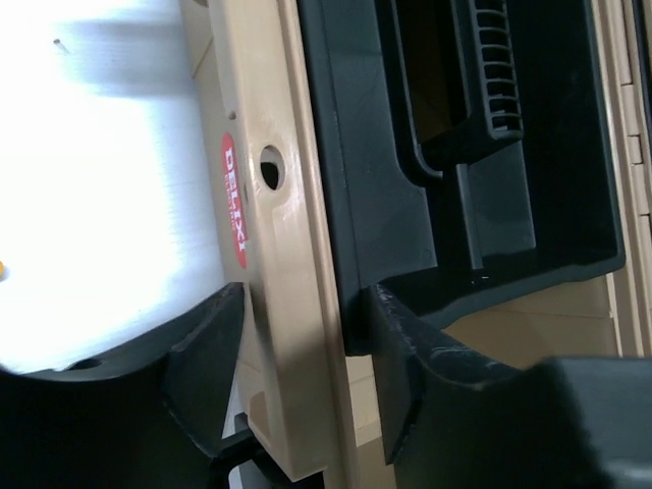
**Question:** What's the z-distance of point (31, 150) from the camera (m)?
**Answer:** 0.242 metres

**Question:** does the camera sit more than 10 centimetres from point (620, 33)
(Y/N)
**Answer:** Y

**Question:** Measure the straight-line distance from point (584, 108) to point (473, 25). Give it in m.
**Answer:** 0.111 metres

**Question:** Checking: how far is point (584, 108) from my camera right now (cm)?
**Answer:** 23.9 centimetres

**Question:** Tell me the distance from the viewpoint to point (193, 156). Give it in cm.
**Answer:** 28.8 centimetres

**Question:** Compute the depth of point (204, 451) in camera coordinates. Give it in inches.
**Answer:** 3.9 inches

